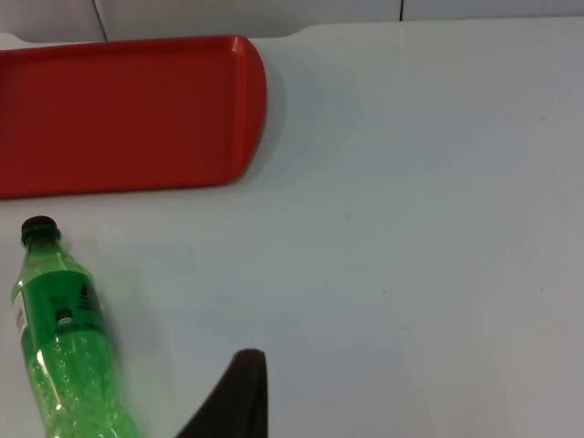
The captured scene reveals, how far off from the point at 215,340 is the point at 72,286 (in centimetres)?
11.5

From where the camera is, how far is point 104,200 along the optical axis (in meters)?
0.549

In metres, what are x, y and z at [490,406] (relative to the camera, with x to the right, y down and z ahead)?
(0.141, 0.122, 0.397)

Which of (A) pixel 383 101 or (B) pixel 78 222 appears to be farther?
(A) pixel 383 101

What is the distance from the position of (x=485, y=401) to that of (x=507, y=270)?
0.122 m

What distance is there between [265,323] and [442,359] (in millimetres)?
139

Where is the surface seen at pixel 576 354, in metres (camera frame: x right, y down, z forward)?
(0.213, 0.089, 0.419)

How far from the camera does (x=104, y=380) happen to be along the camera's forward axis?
38.7 cm

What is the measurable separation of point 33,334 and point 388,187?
33.2cm

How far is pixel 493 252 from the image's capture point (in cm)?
48.3

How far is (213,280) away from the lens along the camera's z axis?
0.480 metres

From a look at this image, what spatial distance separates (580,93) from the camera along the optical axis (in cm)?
61.3

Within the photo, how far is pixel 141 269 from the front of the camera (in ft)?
1.614

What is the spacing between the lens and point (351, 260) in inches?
19.12

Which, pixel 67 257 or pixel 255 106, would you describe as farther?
pixel 255 106

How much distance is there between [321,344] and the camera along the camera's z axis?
1.427ft

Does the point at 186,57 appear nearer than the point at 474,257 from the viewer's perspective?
No

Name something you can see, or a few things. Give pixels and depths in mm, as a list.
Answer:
- red tray (119, 113): 633 mm
